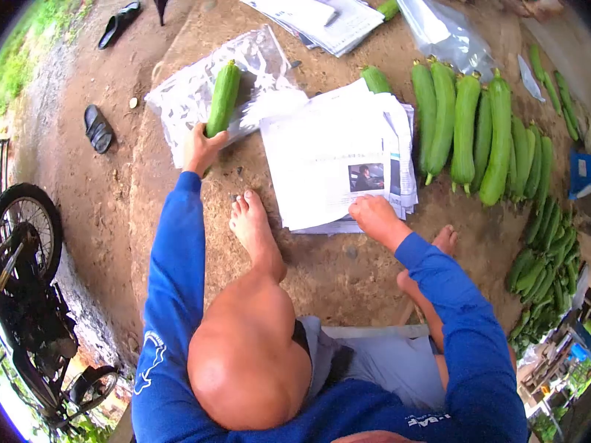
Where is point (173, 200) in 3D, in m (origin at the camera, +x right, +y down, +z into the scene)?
(-0.220, -0.038, 0.368)

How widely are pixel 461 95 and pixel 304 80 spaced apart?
0.38 meters

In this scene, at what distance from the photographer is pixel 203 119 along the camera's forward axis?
1.682 ft

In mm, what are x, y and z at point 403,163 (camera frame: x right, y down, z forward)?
(245, -133, 464)

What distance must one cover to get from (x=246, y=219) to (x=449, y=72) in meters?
0.64

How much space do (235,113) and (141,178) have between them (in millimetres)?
355

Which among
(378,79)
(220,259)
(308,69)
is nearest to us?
(378,79)

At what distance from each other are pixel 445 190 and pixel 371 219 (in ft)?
1.06

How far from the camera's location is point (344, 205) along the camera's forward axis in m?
0.56

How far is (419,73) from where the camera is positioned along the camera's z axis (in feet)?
1.38

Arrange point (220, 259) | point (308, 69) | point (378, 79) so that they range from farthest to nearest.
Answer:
point (220, 259)
point (308, 69)
point (378, 79)

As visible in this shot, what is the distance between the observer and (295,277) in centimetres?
65.8

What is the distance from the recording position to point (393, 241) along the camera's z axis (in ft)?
1.35

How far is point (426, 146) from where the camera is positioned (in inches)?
18.20

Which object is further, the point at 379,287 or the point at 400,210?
the point at 379,287

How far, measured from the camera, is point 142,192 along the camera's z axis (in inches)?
23.15

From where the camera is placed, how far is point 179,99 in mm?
497

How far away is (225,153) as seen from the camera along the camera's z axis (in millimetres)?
542

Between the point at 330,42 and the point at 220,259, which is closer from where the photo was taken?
the point at 330,42

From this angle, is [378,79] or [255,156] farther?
[255,156]

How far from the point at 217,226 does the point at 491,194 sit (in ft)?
2.40

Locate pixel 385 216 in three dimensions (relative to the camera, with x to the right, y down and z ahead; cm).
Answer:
(17.9, -1.0, 43.1)

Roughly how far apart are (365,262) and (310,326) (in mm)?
349
